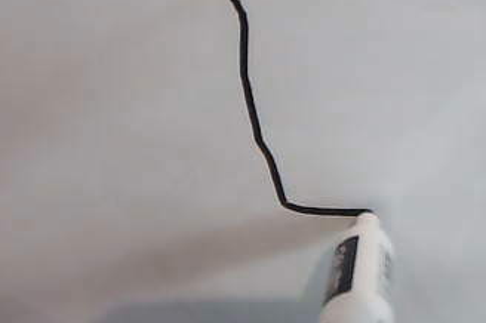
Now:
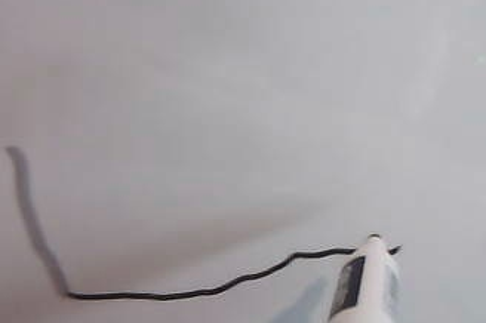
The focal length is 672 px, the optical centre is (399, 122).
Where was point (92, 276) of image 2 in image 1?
[283, 180]
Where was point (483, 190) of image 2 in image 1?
out of view
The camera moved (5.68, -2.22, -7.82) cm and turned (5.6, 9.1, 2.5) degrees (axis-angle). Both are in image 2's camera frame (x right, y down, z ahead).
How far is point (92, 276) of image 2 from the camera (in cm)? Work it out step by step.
In image 1: (283, 180)
Lens distortion: small
With the camera's turn undone = (283, 180) rotated by (-5.6, -9.1, -2.5) degrees = (171, 259)
Parallax in x = 171 - 92 = 79 px
Pixels from centre = 171 - 399 = -228 px
Depth = (focal length * move right - pixels from centre * move ahead) / parallax = (672 * 5.68 - (-228) * (-7.82)) / 79 = (3816.96 - 1782.96) / 79 = 2034 / 79 = 25.7 cm
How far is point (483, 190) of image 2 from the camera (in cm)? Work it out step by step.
In image 1: out of view, so can't triangulate
Estimated depth ≈ 23.1 cm
